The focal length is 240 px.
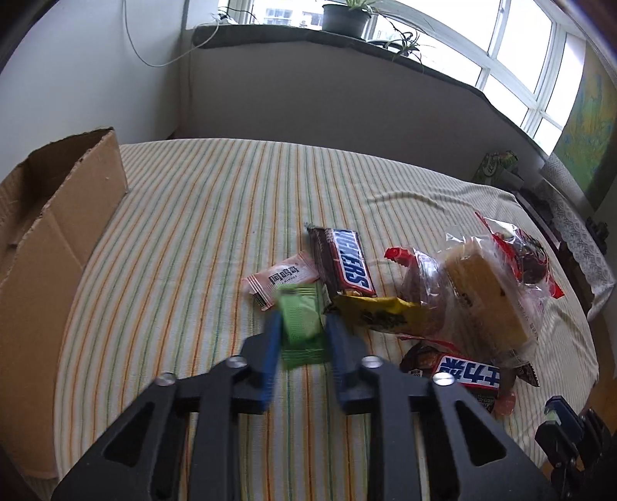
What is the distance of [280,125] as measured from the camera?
0.61 meters

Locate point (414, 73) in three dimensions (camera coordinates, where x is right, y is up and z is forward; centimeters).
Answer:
(32.1, 53.2, 48.0)

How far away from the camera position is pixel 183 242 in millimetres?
147

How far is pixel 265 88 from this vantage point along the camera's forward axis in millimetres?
524

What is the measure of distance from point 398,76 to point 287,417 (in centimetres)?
76.5

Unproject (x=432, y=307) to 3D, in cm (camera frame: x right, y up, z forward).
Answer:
(7.0, -2.8, 11.4)

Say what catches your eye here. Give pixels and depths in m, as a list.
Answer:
- brown bar (343, 261): 0.138 m

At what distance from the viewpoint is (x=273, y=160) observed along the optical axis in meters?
0.23

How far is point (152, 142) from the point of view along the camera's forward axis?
0.23 meters

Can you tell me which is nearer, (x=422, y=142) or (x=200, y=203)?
(x=200, y=203)

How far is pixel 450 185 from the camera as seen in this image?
0.961ft

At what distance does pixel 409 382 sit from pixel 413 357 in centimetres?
4.8

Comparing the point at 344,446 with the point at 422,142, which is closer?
the point at 344,446

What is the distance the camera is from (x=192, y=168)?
0.20 m

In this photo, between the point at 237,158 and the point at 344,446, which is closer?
the point at 344,446

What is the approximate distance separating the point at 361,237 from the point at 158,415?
171mm

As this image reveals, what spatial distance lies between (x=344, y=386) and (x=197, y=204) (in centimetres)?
16.6

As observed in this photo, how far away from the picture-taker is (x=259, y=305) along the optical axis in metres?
0.13
